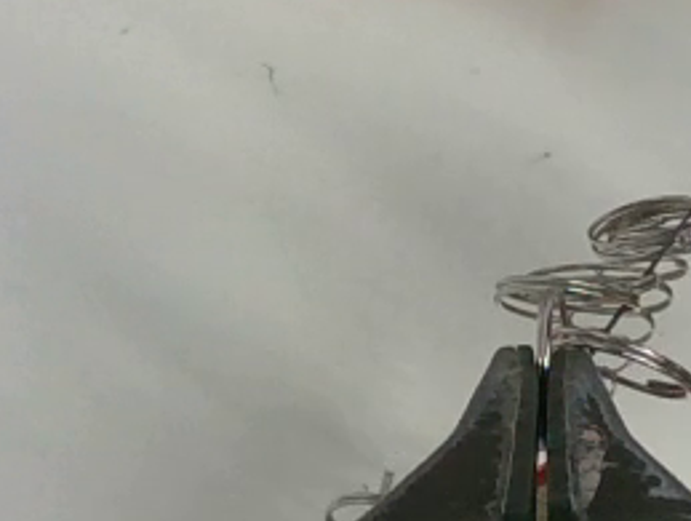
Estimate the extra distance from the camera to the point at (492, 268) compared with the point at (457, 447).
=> 0.275 m.
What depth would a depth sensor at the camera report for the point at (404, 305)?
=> 0.368 m.
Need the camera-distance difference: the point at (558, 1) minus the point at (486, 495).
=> 0.377 m.
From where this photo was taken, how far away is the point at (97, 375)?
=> 0.343 m.
